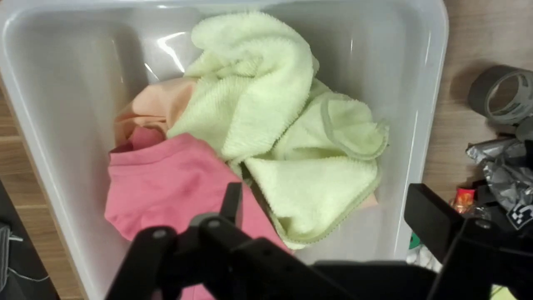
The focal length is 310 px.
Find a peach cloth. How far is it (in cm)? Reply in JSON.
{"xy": [154, 111], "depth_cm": 27.9}
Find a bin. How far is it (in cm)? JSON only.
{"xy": [89, 48], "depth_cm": 24.3}
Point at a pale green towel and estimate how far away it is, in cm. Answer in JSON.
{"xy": [256, 63], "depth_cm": 22.5}
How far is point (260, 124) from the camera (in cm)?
21.5
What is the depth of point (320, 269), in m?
0.094
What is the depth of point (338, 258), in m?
0.357
